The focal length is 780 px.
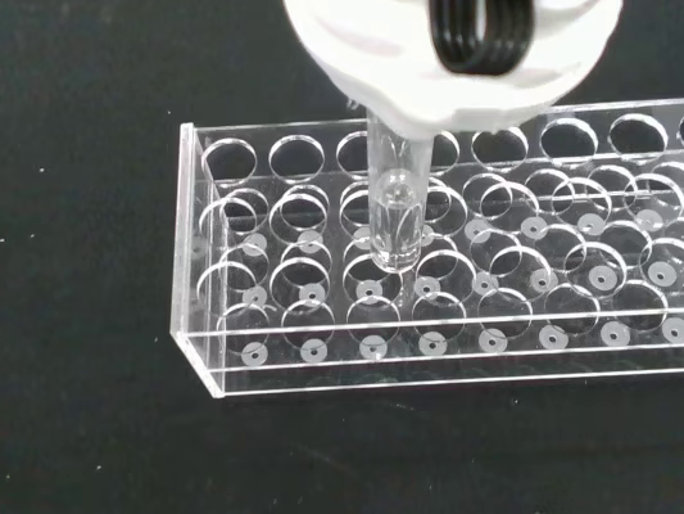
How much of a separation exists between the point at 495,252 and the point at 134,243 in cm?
15.4

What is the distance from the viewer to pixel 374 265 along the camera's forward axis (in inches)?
12.14

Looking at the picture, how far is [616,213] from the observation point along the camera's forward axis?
32.5cm

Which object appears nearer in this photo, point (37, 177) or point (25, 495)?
point (25, 495)

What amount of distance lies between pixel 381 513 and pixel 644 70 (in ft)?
0.79

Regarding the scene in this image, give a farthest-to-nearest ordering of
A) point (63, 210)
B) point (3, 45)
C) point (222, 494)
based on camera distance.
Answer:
point (3, 45)
point (63, 210)
point (222, 494)

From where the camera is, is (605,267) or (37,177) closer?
(605,267)

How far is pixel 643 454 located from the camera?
0.30m

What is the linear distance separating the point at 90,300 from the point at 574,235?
20.2 centimetres

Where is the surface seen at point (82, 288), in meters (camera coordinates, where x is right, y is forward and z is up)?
(-0.109, 0.331, -0.013)

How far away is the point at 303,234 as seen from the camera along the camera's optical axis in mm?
315

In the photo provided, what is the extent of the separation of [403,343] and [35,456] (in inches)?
5.82

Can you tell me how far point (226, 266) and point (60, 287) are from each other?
0.08 meters

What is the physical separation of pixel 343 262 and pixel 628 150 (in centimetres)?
14.5

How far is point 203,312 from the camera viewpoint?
0.27 meters

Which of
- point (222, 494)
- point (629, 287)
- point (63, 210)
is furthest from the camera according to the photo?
point (63, 210)

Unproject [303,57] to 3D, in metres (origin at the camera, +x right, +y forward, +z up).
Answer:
(-0.019, 0.383, 0.098)

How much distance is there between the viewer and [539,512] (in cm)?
28.9

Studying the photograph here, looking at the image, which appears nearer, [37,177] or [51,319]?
[51,319]

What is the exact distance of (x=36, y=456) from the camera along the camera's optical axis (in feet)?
0.99

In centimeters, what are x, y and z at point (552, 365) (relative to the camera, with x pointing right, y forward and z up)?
(8.3, 31.2, -4.3)

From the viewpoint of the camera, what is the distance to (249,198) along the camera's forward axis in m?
0.29

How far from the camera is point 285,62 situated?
1.253 feet
